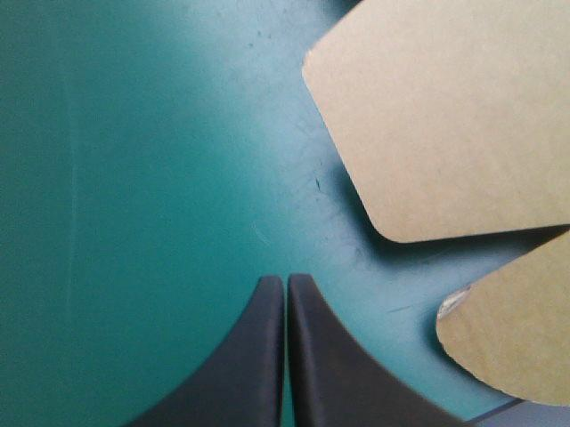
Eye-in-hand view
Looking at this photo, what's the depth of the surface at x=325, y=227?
roughly 29.5 centimeters
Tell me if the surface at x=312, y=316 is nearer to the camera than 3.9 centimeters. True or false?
false
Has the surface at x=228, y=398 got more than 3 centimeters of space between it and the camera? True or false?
true
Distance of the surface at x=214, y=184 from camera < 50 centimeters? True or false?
true
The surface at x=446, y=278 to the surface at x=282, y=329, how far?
roughly 20.2 centimeters
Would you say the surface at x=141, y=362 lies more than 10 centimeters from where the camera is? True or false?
true
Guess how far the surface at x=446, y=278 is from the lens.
roughly 27.3 centimeters
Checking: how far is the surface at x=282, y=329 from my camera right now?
roughly 10.0 centimeters
